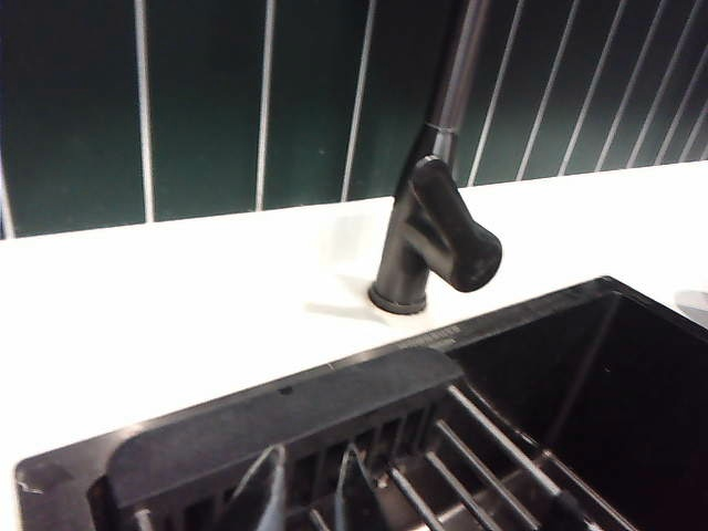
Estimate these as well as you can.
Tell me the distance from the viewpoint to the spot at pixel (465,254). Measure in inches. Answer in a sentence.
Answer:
From the lens, the spot at pixel (465,254) is about 12.2 inches away.
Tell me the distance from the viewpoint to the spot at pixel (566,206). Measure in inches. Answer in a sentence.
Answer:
From the lens, the spot at pixel (566,206) is about 24.0 inches away.
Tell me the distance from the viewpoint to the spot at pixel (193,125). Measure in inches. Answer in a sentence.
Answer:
From the lens, the spot at pixel (193,125) is about 12.7 inches away.
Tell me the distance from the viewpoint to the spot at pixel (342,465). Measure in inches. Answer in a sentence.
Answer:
From the lens, the spot at pixel (342,465) is about 12.0 inches away.
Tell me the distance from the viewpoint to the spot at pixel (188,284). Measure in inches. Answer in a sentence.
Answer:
From the lens, the spot at pixel (188,284) is about 14.2 inches away.
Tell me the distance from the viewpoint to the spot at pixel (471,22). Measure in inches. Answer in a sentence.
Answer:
From the lens, the spot at pixel (471,22) is about 11.9 inches away.
